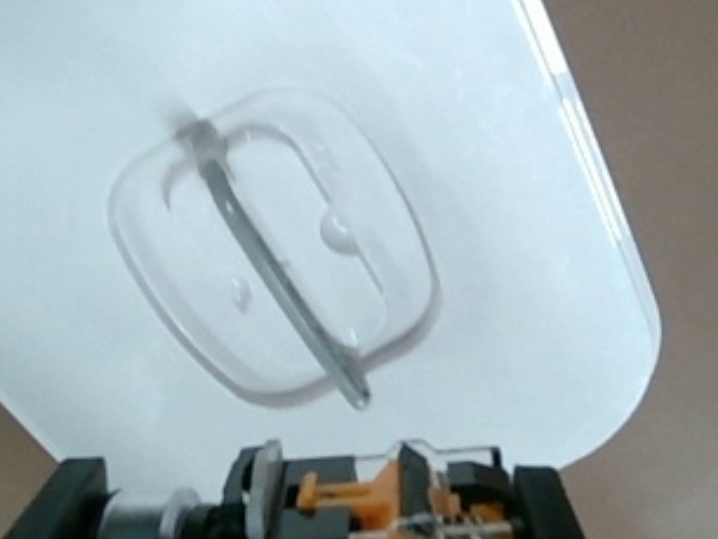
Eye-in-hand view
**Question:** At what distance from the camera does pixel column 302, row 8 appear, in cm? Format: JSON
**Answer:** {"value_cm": 28.1}

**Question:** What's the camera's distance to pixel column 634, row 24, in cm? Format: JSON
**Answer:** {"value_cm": 46.5}

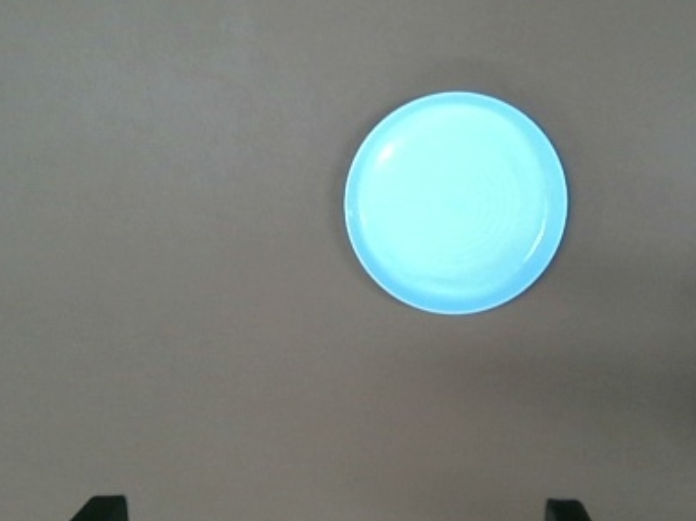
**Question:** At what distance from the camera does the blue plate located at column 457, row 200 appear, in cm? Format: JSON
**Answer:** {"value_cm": 59.6}

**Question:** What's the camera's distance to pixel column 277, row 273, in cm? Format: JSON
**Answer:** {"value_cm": 62.8}

